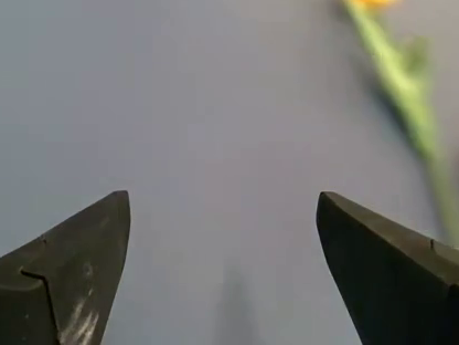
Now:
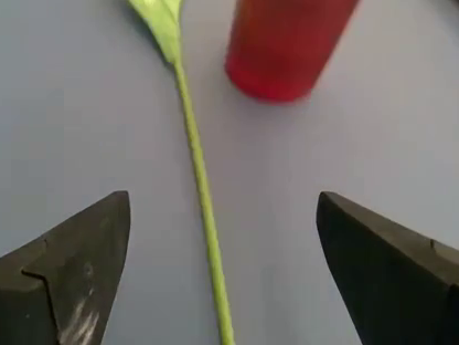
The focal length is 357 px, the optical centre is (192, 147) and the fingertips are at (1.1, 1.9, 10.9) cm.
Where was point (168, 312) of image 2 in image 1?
out of view
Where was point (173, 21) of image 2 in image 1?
[427, 115]
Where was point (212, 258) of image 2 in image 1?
out of view
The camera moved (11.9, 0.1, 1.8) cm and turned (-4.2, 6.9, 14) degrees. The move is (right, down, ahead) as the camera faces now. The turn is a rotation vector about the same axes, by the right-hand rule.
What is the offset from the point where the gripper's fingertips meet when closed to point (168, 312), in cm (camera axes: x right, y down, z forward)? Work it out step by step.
Same point in image 1: out of view, so can't triangulate
Estimated depth ≈ 13.7 cm
Right of the camera = (x - centre x) * depth / focal length = (168 - 192) * 13.7 / 357 = -0.9 cm
Down from the camera = (y - centre y) * depth / focal length = (312 - 147) * 13.7 / 357 = 6.3 cm
Offset = (right, down, depth) - fingertips = (-0.9, 6.3, 13.7) - (1.1, 1.9, 10.9) = (-2.0, 4.4, 2.8) cm
Would the fingertips close on that exact spot? no
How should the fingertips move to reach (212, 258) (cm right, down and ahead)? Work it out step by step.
Same point in image 1: out of view, so can't triangulate
Estimated depth ≈ 14.8 cm
Right of the camera = (x - centre x) * depth / focal length = (212 - 192) * 14.8 / 357 = 0.8 cm
Down from the camera = (y - centre y) * depth / focal length = (258 - 147) * 14.8 / 357 = 4.6 cm
Offset = (right, down, depth) - fingertips = (0.8, 4.6, 14.8) - (1.1, 1.9, 10.9) = (-0.3, 2.7, 3.9) cm
Would the fingertips close on that exact spot? no
